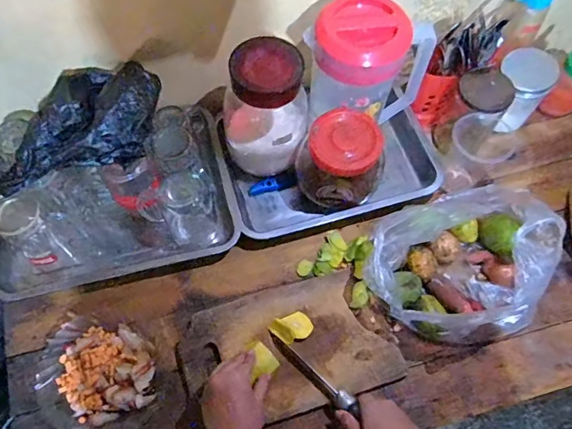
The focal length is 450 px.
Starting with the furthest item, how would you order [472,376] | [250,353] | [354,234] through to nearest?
[354,234], [472,376], [250,353]

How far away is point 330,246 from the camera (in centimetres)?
72.5

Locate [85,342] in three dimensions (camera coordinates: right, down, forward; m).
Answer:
(-0.289, 0.185, 0.613)

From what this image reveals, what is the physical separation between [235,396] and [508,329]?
400 mm

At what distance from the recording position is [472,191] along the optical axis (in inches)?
26.21

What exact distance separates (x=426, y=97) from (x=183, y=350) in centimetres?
58.6

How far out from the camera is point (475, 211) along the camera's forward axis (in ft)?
2.329

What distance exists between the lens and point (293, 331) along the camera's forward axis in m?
0.629

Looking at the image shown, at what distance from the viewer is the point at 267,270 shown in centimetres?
71.1

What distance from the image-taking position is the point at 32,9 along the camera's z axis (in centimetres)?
58.3

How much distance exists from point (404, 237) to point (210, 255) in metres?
0.309

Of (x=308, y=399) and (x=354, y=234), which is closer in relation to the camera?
(x=308, y=399)

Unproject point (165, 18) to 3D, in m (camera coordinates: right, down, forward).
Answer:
(-0.173, -0.273, 0.656)

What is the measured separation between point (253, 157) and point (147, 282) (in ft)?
0.860

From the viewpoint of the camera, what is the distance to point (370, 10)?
0.636 meters

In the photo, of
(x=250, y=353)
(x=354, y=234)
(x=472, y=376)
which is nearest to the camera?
(x=250, y=353)

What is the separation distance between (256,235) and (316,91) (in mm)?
250

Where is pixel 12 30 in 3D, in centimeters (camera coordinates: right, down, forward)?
(-36.3, -24.0, 60.0)

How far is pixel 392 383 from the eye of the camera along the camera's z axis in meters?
0.625

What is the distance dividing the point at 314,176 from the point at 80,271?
40.7 cm

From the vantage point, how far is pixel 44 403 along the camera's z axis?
1.945ft

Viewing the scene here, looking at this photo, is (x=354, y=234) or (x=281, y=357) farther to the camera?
(x=354, y=234)
